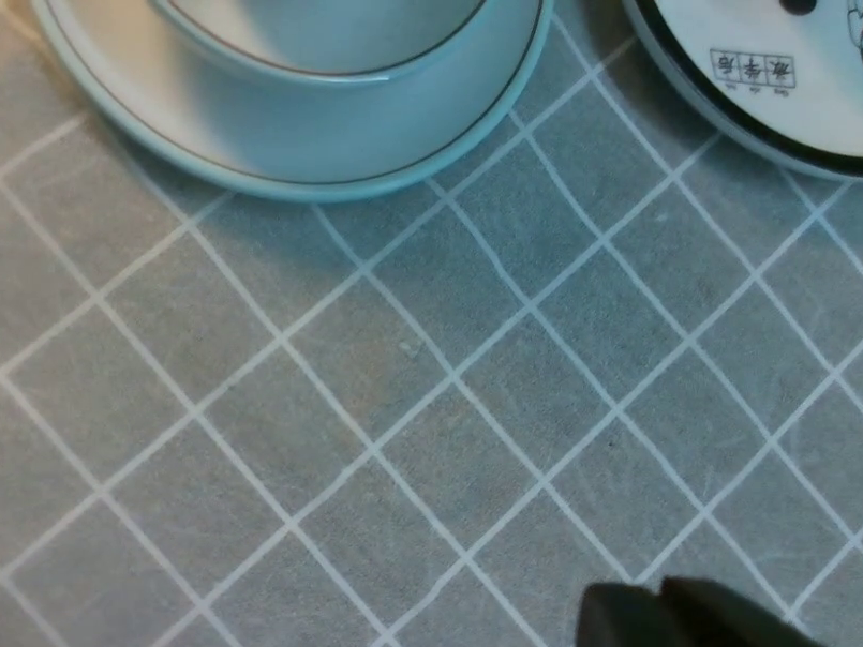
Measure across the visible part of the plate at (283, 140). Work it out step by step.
Actual size ≈ 13.9 cm
Edges: (94, 101), (512, 101)
Size in pixels = 512 - 94 = 418 px
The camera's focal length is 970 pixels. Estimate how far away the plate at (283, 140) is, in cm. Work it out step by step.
Distance = focal length × actual size / size in pixels = 970 × 13.9 / 418 = 32.3 cm
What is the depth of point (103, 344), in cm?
31.1
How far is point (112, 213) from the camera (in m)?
0.316
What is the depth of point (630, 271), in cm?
35.5
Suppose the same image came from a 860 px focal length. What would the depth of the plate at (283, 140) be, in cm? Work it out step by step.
Distance = focal length × actual size / size in pixels = 860 × 13.9 / 418 = 28.6 cm
